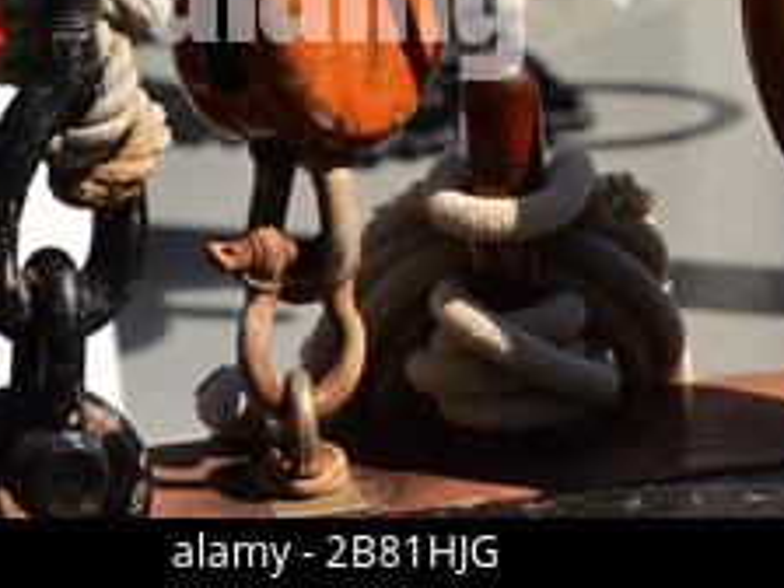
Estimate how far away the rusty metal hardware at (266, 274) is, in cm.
186.5
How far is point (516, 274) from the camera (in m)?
2.019
